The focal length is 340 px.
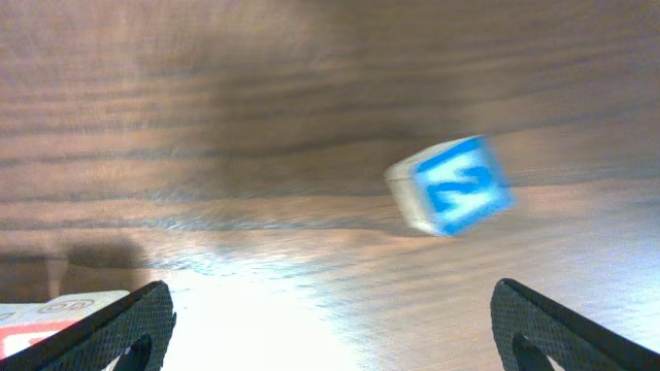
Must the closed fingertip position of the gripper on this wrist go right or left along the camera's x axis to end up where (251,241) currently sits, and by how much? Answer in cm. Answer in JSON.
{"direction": "left", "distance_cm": 3.3}

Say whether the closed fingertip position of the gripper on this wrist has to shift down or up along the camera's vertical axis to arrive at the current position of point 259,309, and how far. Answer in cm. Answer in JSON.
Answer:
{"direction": "down", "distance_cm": 2.1}

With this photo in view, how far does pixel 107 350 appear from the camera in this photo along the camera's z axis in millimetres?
70

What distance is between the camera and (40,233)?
13.9 centimetres

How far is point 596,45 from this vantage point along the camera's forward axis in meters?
0.164

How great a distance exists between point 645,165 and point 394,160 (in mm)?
131

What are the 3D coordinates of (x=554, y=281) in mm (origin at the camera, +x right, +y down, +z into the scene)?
(112, 48, 164)

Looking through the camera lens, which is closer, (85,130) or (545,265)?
(85,130)

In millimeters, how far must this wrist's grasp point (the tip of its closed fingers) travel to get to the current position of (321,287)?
58

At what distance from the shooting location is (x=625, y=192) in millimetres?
167

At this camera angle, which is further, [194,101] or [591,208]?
[591,208]

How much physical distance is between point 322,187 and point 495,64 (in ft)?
0.333

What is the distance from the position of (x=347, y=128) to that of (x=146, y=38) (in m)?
0.095

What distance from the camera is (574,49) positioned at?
0.163 m

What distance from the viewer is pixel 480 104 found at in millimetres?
158

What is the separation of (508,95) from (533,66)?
0.019 meters

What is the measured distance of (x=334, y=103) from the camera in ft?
0.496

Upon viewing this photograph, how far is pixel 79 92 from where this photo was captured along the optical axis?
0.140 m

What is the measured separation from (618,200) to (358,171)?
0.438 ft

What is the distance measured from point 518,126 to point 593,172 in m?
0.046

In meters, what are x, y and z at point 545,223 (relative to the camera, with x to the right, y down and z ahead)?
(0.107, 0.019, 0.163)

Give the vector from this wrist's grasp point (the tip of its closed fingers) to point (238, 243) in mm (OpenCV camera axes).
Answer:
(-39, -8, 53)

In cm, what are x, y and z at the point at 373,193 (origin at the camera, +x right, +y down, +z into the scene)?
(2.1, 0.4, 15.4)

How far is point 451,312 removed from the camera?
158 mm
